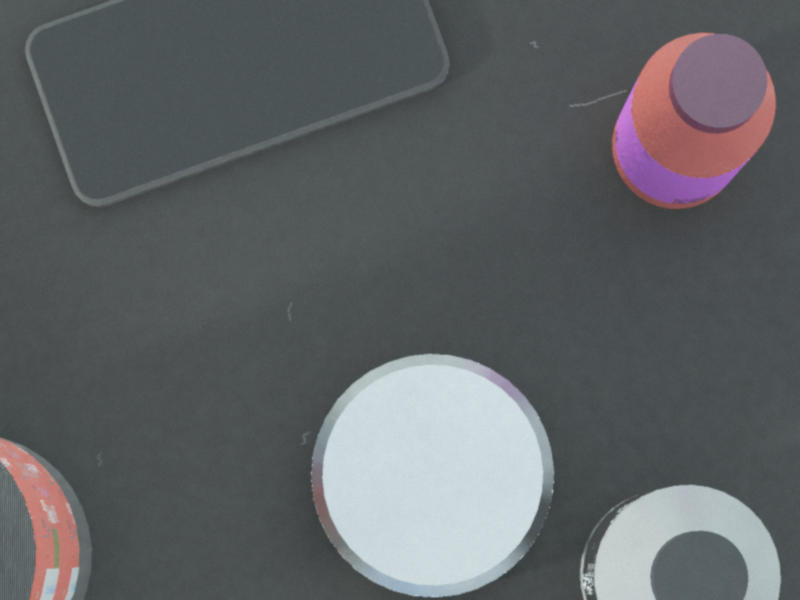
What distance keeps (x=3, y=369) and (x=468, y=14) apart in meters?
0.214

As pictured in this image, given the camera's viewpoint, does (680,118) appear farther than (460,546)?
No

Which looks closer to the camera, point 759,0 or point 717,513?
point 717,513

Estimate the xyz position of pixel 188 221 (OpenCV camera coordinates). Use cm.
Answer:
(-7.7, -2.9, 101.8)

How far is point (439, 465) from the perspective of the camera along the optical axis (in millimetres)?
975

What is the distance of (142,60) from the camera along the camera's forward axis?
101.5cm

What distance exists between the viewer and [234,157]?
1.013 metres

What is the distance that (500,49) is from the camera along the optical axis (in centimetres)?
102.4

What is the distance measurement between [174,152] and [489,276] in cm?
12.3

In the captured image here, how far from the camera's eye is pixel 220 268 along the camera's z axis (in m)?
1.016

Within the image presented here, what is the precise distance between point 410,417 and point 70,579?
0.429ft

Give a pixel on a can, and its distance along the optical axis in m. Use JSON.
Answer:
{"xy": [432, 475], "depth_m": 0.975}

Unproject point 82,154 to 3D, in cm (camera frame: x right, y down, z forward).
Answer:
(-11.5, -5.3, 101.2)

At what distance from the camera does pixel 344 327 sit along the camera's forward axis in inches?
39.94

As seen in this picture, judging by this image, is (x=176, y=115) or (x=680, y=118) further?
(x=176, y=115)

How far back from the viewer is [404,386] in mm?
977

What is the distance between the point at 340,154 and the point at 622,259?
11.0 centimetres

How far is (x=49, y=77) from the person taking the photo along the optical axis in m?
1.014
